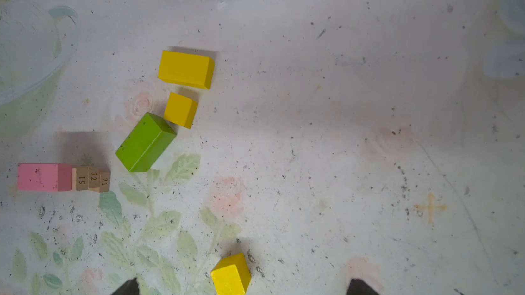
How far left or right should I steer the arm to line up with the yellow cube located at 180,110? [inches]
2.7 in left
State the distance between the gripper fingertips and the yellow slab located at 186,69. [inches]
8.7 in
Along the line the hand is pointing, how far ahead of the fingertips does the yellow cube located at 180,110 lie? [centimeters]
18.2 cm
